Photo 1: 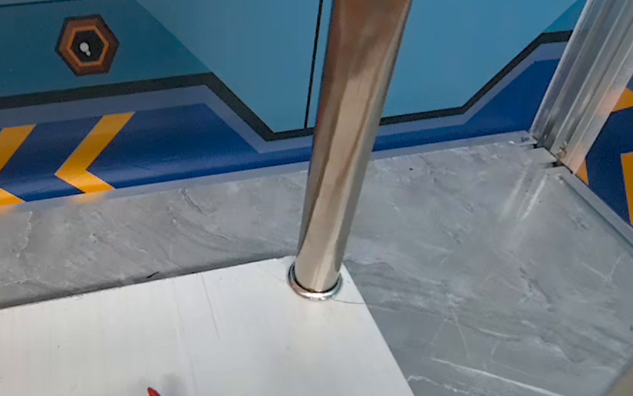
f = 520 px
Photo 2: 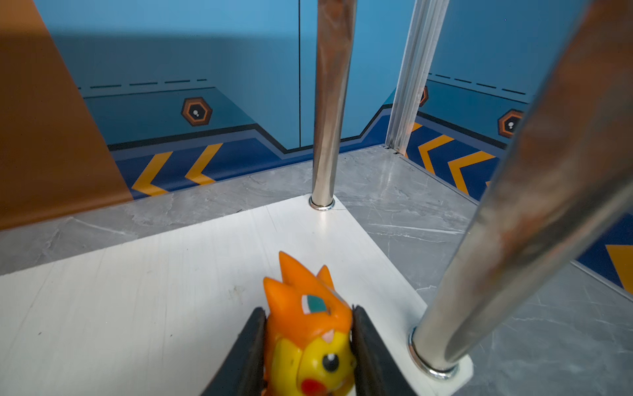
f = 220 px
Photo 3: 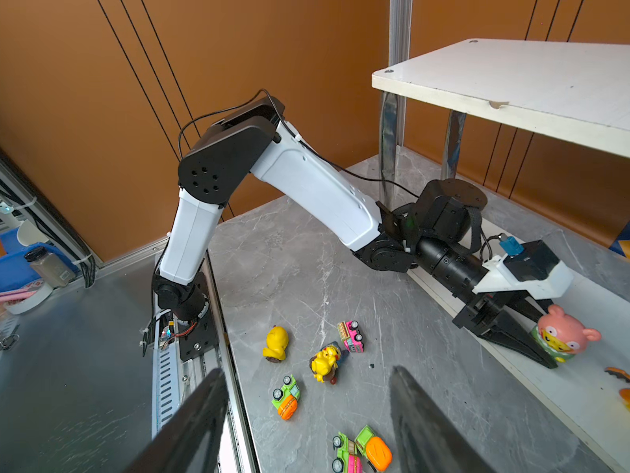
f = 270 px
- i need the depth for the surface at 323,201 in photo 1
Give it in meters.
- 0.260 m
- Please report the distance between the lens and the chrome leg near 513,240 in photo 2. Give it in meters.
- 0.085 m
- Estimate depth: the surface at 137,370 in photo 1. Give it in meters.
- 0.238 m
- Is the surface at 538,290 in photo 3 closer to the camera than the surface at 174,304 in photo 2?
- No
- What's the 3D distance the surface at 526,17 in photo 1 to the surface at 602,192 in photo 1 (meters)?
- 0.182 m
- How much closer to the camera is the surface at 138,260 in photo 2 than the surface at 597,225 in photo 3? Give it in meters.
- 0.359 m
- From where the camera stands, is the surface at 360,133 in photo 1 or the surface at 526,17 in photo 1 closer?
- The surface at 360,133 in photo 1
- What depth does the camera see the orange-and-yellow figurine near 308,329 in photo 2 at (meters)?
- 0.073 m
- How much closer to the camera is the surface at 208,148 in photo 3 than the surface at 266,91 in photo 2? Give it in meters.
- 0.125 m
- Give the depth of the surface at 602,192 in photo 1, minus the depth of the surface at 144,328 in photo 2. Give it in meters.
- 0.438 m
